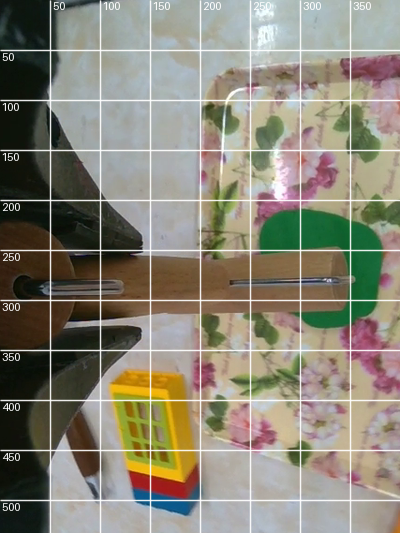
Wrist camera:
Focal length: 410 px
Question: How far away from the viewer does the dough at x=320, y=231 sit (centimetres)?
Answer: ~28.7 centimetres

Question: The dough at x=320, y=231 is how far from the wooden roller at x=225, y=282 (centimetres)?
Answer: ~12.6 centimetres

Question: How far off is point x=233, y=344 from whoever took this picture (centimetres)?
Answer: ~34.0 centimetres

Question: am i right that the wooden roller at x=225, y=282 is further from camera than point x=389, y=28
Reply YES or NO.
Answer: NO

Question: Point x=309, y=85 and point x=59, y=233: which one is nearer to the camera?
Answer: point x=59, y=233

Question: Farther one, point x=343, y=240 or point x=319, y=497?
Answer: point x=319, y=497

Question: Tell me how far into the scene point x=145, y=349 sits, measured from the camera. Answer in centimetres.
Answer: ~38.4 centimetres

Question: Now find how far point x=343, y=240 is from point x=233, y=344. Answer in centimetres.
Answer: ~12.3 centimetres

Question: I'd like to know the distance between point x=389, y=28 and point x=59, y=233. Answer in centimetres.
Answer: ~24.9 centimetres

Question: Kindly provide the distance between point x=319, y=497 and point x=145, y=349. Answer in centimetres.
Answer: ~20.3 centimetres

